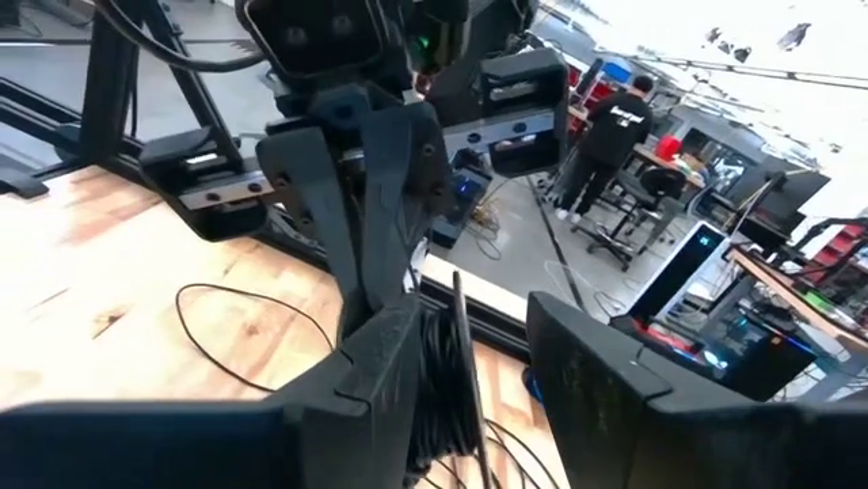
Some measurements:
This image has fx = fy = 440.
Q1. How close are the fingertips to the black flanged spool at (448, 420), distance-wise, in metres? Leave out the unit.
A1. 0.036

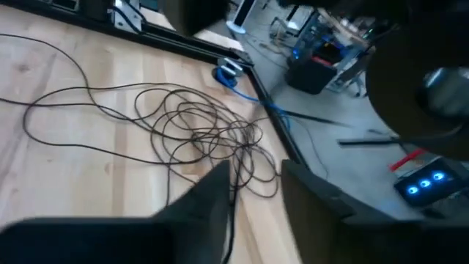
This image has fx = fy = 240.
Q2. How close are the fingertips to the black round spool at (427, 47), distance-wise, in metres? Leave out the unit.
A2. 0.097

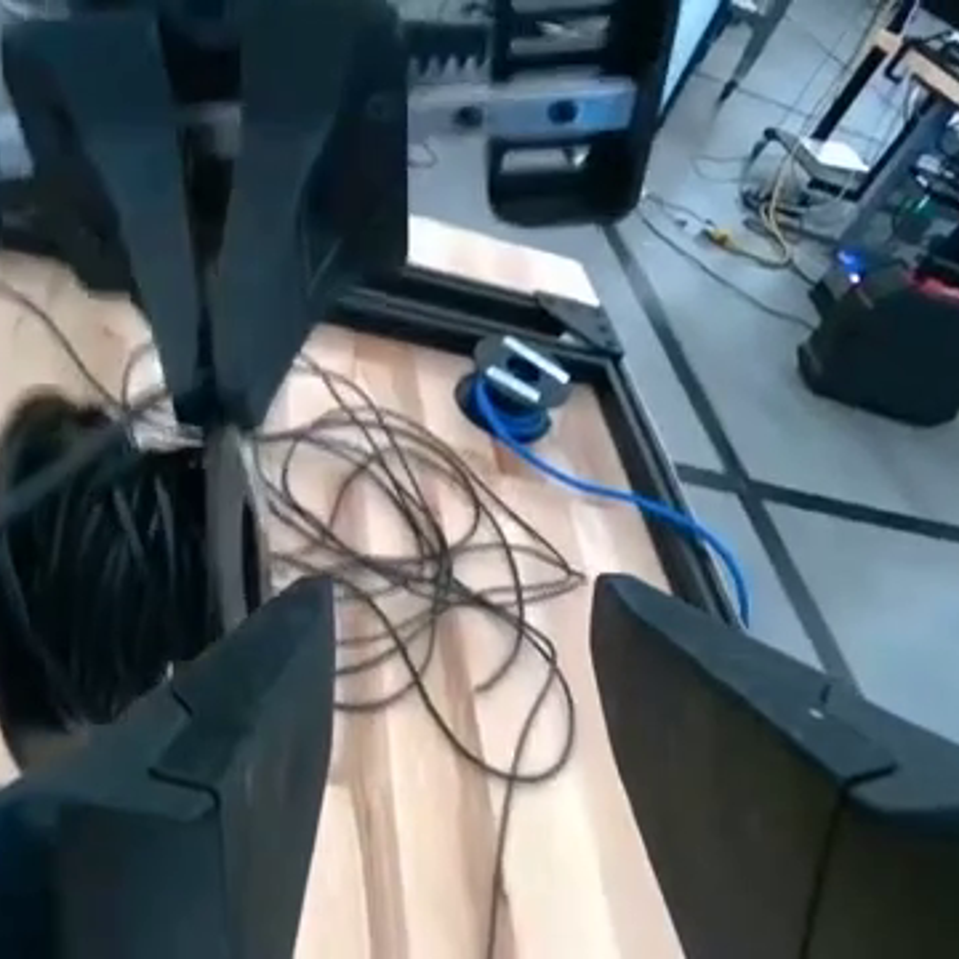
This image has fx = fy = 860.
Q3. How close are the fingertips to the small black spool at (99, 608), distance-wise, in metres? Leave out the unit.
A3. 0.053

